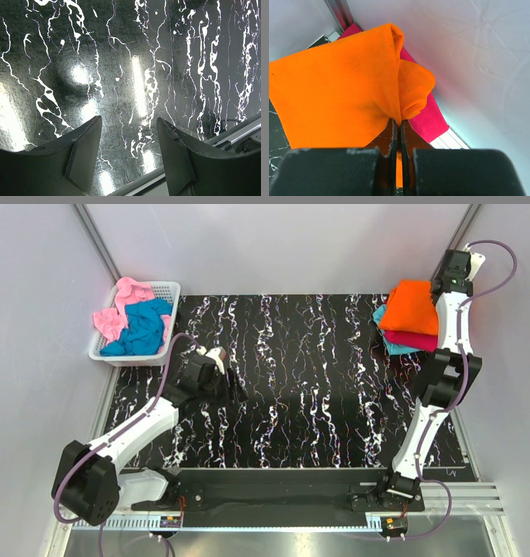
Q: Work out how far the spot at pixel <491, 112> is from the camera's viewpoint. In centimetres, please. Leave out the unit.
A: 17.6
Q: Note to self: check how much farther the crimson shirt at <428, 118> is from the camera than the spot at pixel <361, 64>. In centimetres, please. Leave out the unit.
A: 14.3
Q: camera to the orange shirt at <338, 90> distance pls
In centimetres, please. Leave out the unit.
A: 14.5
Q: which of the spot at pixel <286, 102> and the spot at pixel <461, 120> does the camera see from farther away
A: spot at pixel <461, 120>
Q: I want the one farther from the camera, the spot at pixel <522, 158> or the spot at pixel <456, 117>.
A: spot at pixel <456, 117>
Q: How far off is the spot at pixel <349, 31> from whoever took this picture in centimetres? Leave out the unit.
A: 33.8
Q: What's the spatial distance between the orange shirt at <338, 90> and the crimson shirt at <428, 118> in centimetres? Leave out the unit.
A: 17.5
